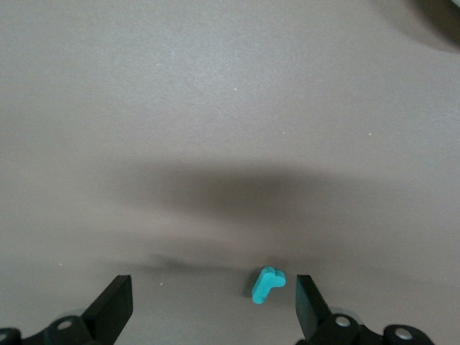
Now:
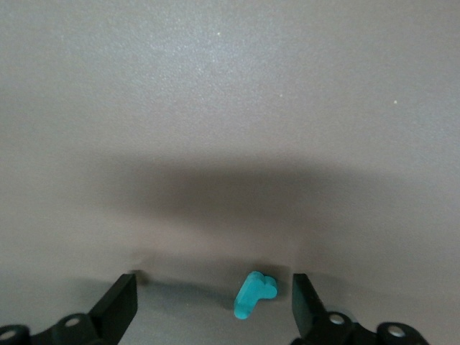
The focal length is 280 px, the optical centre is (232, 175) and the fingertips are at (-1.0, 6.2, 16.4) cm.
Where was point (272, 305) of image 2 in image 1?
[282, 293]
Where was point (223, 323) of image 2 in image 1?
[242, 307]
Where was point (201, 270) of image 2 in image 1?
[216, 261]
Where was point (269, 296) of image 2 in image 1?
[280, 285]
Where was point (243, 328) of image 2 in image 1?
[260, 310]
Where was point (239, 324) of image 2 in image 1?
[256, 307]
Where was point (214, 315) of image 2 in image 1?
[235, 301]
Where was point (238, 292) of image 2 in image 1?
[254, 283]
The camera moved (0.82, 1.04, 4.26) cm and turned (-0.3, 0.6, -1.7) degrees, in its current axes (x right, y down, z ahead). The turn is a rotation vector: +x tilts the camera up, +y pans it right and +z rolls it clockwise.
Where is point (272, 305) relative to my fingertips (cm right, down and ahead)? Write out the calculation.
Match in image 1: (282, 293)
Lens distortion: small
Corrected for the turn = (282, 293) rotated by (0.3, -0.6, 1.7) degrees = (275, 292)
Shift in y = 292 − 305 = -13 px
Pixels from centre = 292 − 175 = 117 px
Depth = (focal length × move down − pixels from centre × move ahead) / shift = (280 × 1.04 − 117 × 4.26) / (-13) = (291.2 − 498.42) / (-13) = -207.22 / (-13) = 15.9 cm
Right of the camera = (x − centre x) × depth / focal length = (272 − 232) × 15.9 / 280 = 2.3 cm
Down from the camera = (y − centre y) × depth / focal length = (305 − 175) × 15.9 / 280 = 7.4 cm
Offset = (right, down, depth) − fingertips = (2.3, 7.4, 15.9) − (-1.0, 6.2, 16.4) = (3.3, 1.2, -0.5) cm
Between the fingers? maybe
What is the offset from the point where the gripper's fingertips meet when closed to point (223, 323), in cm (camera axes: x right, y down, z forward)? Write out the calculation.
Match in image 1: (242, 307)
Lens distortion: small
Corrected for the turn = (242, 307) rotated by (0.3, -0.6, 1.7) degrees = (235, 305)
Shift in y = 305 − 323 = -18 px
Pixels from centre = 305 − 175 = 130 px
Depth = (focal length × move down − pixels from centre × move ahead) / shift = (280 × 1.04 − 130 × 4.26) / (-18) = (291.2 − 553.8) / (-18) = -262.6 / (-18) = 14.6 cm
Right of the camera = (x − centre x) × depth / focal length = (223 − 232) × 14.6 / 280 = -0.5 cm
Down from the camera = (y − centre y) × depth / focal length = (323 − 175) × 14.6 / 280 = 7.7 cm
Offset = (right, down, depth) − fingertips = (-0.5, 7.7, 14.6) − (-1.0, 6.2, 16.4) = (0.5, 1.5, -1.8) cm
Between the fingers? maybe
